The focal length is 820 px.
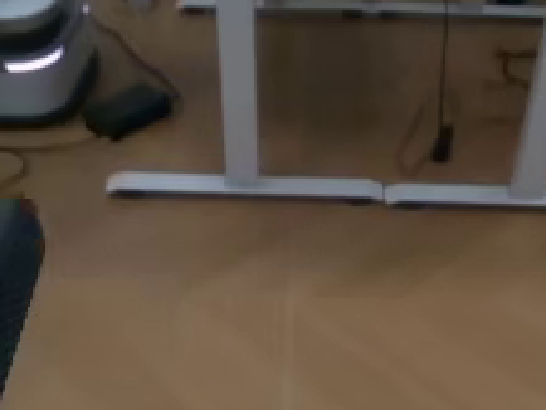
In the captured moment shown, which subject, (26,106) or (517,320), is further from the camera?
(26,106)

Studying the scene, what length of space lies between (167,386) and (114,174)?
23.91 inches

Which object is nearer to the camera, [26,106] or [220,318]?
[220,318]

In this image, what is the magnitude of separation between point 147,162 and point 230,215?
0.28 m

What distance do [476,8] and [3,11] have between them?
135.1 centimetres

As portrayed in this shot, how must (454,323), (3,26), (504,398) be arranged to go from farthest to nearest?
1. (3,26)
2. (454,323)
3. (504,398)

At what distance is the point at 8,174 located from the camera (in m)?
1.84

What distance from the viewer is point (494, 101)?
6.790 feet

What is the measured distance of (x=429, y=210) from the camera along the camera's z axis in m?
1.72

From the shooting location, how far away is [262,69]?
2.23 metres

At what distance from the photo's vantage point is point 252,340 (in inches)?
55.99

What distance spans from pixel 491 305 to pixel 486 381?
187 millimetres

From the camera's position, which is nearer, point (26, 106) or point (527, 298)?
point (527, 298)

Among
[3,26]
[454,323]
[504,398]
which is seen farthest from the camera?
[3,26]

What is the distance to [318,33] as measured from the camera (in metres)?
2.39

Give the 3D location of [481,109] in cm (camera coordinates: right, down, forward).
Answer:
(52.2, -23.5, 203.7)

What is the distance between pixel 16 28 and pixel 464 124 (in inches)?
41.80

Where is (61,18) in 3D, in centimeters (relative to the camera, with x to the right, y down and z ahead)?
(-50.6, -44.5, 201.4)

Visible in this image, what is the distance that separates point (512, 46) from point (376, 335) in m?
1.22

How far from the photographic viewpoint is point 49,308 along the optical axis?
149.3 cm

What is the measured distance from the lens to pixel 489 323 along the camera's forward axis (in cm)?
144.6

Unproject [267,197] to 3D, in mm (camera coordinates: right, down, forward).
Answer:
(-8, -13, 1759)

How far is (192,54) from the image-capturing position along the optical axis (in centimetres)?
229.4
